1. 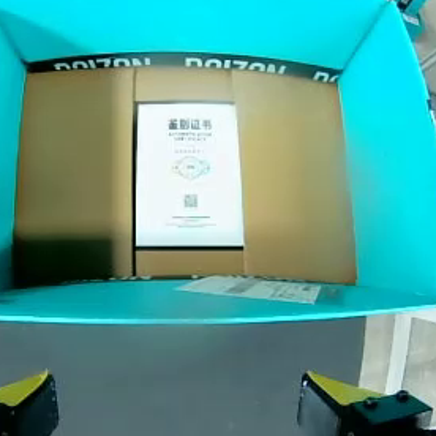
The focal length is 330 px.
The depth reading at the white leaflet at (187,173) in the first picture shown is 347mm.
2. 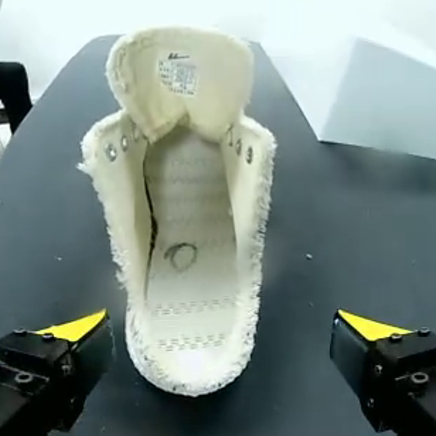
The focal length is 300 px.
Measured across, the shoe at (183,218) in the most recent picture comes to 85mm.
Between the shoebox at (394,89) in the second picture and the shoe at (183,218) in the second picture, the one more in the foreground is the shoe.
